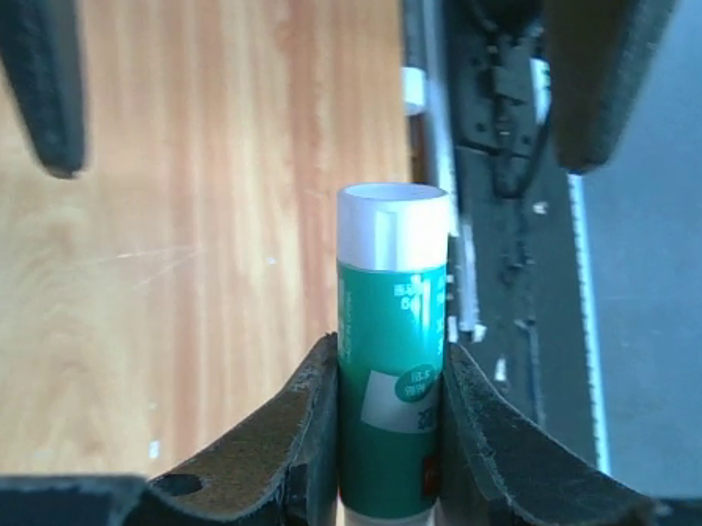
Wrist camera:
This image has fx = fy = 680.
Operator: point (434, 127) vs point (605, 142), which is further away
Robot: point (434, 127)
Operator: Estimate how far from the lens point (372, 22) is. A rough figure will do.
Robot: about 0.36 meters
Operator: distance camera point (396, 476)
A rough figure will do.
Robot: about 0.12 meters
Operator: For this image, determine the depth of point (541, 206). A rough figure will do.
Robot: about 0.41 meters
